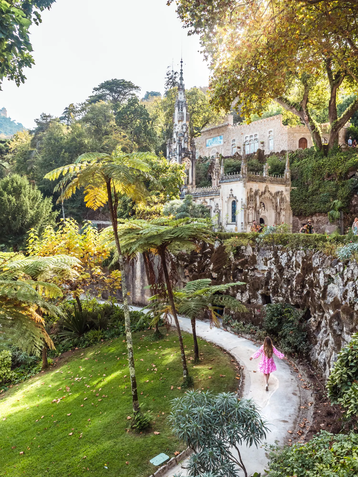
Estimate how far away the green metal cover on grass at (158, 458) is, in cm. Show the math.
Edges: (152, 464), (166, 454)
Actual span ≈ 34.0 cm
Span in pixels = √((166 − 152)² + (464 − 454)²) = 17 px
Focal length ≈ 300 px
Distance from the camera = focal length × actual span / span in pixels = 300 × 34.0 / 17 = 600.0 cm
